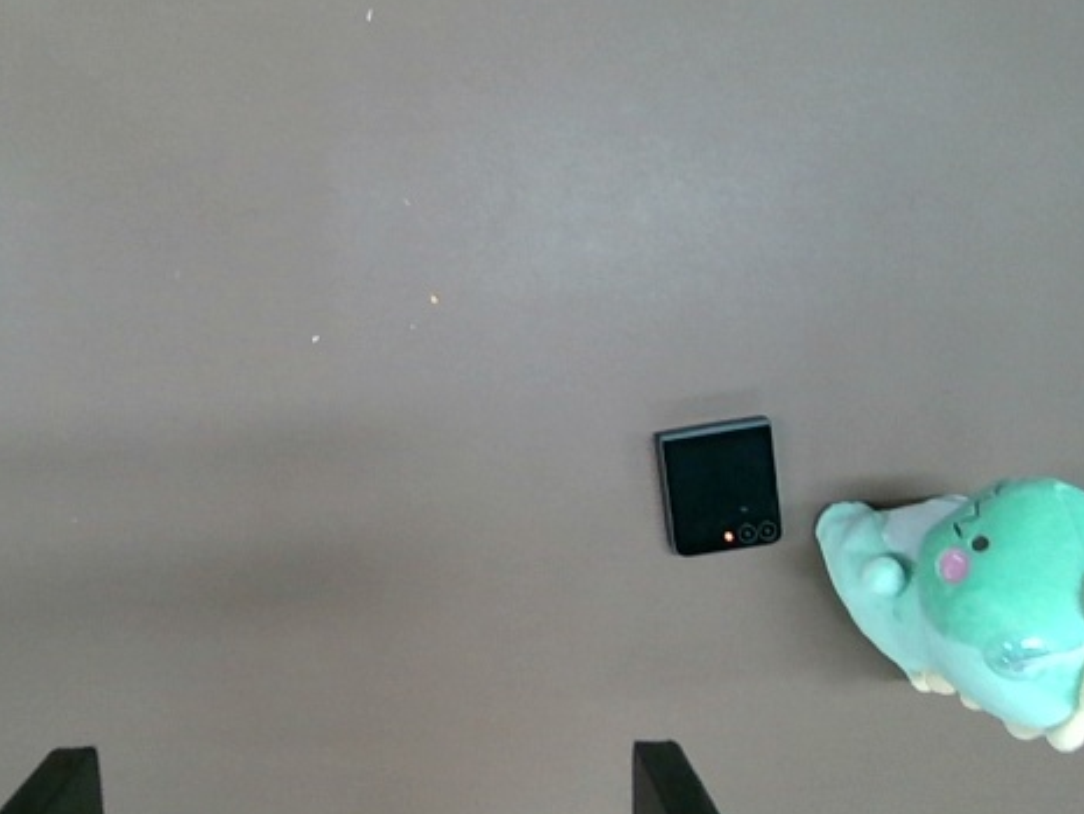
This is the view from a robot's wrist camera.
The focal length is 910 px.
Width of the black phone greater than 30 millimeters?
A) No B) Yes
B)
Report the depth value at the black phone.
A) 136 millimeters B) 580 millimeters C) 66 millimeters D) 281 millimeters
B)
